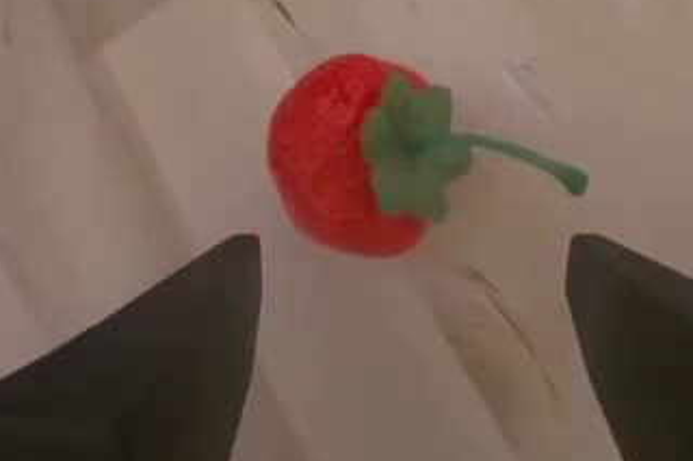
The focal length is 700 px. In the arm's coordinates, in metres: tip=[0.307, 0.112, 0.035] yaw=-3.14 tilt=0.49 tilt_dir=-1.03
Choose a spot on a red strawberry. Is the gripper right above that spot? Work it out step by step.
Red strawberry: at (362, 152)
Spot straight below the gripper: (461, 232)
Error right in the picture: about -0.013 m
Error up in the picture: about 0.017 m
Picture right, in the arm's axes = (cos(yaw), sin(yaw)) = (cos(-3.14), sin(-3.14)) = (-1.000, -0.002)
Picture up, in the arm's axes = (-sin(yaw), cos(yaw)) = (0.002, -1.000)
Move = error right * picture right + error up * picture up = -0.013 * (-1.000, -0.002) + 0.017 * (0.002, -1.000) = (0.013, -0.017) m
Target = tip + move = (0.307, 0.112) + (0.013, -0.017) = (0.320, 0.095) m
Distance to move = sqrt(0.013^2 + (-0.017)^2) = 0.021 m
Lined up (within 0.02 m)? 0.021 >= 0.02, so no
